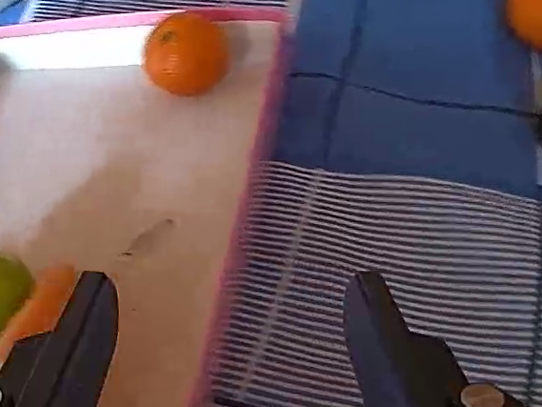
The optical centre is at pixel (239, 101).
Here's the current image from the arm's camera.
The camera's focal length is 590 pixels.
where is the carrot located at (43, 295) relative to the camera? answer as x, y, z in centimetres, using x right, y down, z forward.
(-6.5, 5.8, 19.2)
